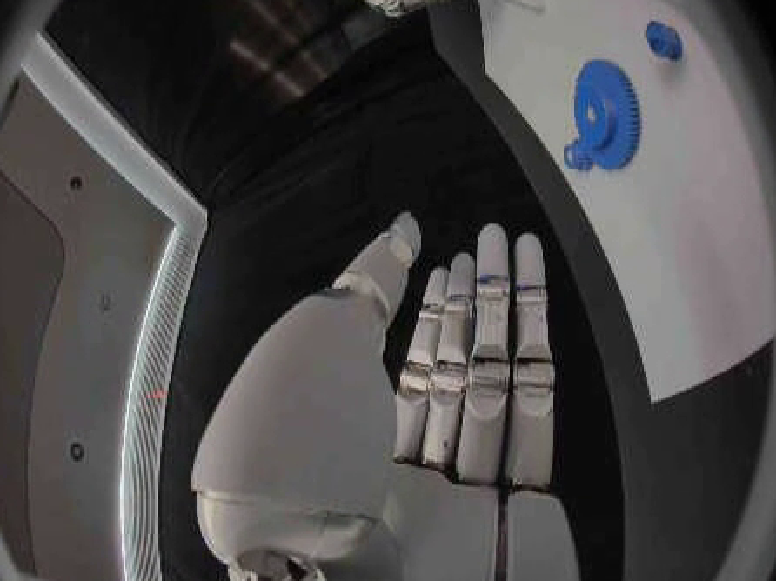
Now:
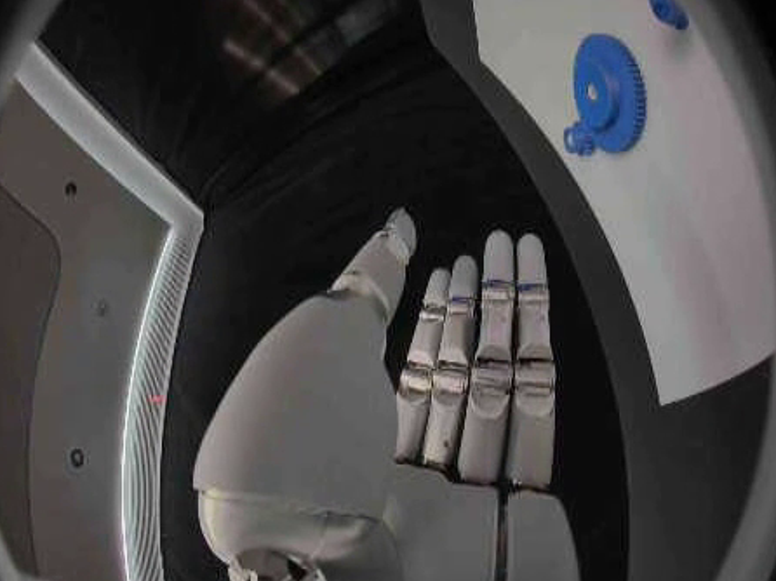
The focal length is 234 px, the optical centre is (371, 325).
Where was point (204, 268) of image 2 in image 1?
[206, 267]
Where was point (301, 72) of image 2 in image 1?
[307, 75]
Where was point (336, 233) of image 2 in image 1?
[339, 236]
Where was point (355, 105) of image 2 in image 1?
[359, 109]
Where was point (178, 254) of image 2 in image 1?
[181, 252]
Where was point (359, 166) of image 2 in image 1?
[362, 169]
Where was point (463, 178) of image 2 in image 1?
[465, 184]
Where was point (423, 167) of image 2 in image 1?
[426, 173]
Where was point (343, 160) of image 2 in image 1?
[347, 164]
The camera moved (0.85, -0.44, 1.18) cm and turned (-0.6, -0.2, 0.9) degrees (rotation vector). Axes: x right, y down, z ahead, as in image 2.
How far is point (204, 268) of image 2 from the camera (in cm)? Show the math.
In image 1: (206, 267)
Lens distortion: too large to triangulate
Depth by eye ≈ 128.8 cm
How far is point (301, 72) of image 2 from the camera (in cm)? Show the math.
In image 1: (307, 75)
Lens distortion: too large to triangulate
Depth by eye ≈ 84.7 cm
